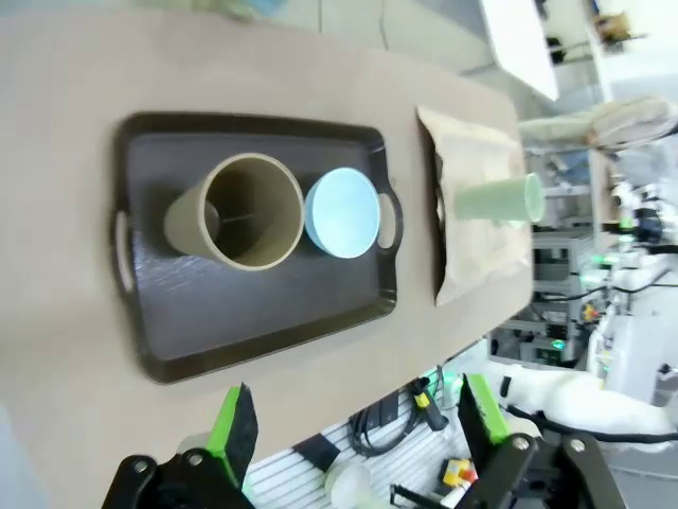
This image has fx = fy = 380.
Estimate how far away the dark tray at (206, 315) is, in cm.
45.6
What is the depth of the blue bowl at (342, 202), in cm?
47.7
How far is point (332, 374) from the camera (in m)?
0.549
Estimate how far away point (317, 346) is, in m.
0.531
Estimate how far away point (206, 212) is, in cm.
41.4
